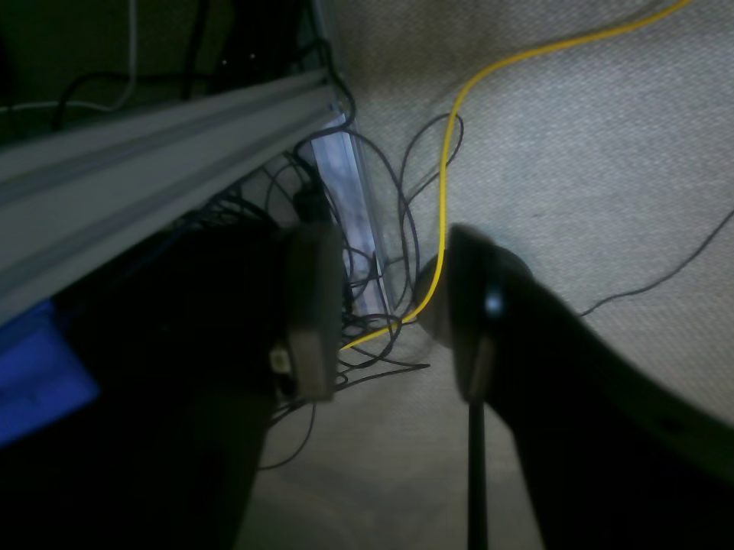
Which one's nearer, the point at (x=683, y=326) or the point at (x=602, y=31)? point at (x=602, y=31)
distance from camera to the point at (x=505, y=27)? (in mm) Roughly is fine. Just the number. 575
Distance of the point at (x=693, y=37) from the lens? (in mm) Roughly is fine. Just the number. 519
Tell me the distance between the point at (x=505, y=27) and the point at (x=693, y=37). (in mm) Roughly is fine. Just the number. 242
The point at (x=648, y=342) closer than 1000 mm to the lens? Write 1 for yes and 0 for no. 1
